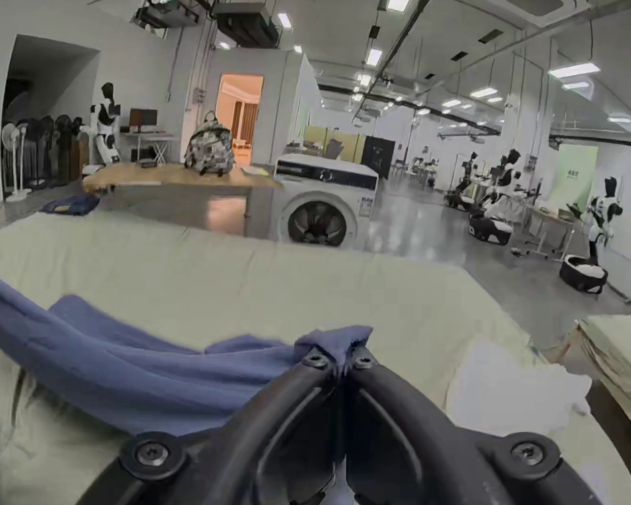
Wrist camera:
- the spot at pixel <295, 91> camera distance: 5.53 meters
- the spot at pixel <542, 67> camera range: 3.76 meters
- the spot at pixel <159, 42> ↔ the spot at pixel <393, 91> distance: 6.52 meters
- distance camera to the spot at pixel <181, 156>: 5.41 meters
- d(the spot at pixel <377, 103>, the spot at pixel <295, 91>): 2.71 meters
